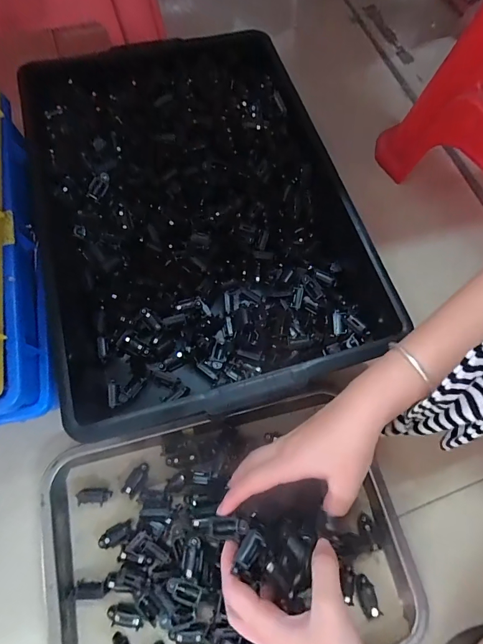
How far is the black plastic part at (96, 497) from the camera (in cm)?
38.0
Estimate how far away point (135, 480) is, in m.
0.379
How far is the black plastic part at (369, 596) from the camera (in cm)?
35.6
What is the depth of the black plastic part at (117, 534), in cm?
36.8
